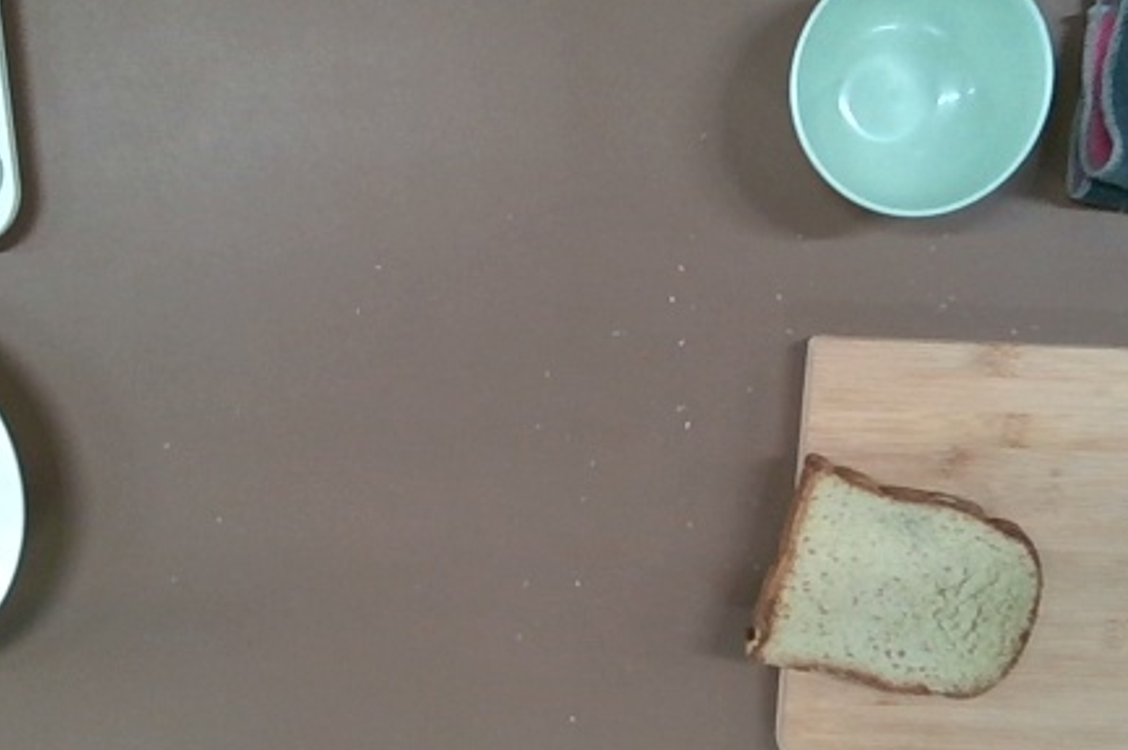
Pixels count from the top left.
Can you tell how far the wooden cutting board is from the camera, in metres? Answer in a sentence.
Looking through the camera, the wooden cutting board is about 0.533 m away.
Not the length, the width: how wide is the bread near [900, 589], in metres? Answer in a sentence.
The span of the bread near [900, 589] from edge to edge is 0.140 m.
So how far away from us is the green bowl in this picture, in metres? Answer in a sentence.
As far as I can tell, the green bowl is 0.499 m from the camera.
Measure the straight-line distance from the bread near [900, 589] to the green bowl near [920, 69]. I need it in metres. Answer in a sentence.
The 3D distance between the bread near [900, 589] and the green bowl near [920, 69] comes to 0.267 m.
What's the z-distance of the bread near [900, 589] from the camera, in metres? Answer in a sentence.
The distance between the camera and the bread near [900, 589] comes out to 0.535 m.
